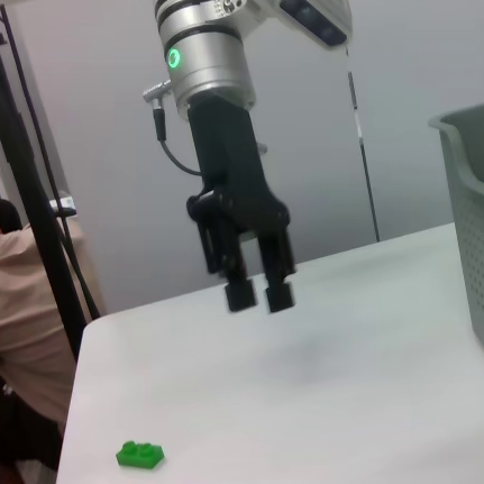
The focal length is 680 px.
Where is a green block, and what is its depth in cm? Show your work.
Position in the image: (140, 456)
Edge pixels: (118, 452), (164, 458)
Span in pixels = sqrt((164 - 118)**2 + (458 - 452)**2) = 46 px
Physical span ~ 3.4 cm
Depth = focal length * physical span / span in pixels = 680 * 3.4 / 46 = 50.3 cm
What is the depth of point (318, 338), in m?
0.65
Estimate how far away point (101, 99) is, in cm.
89.7
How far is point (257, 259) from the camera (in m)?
0.98
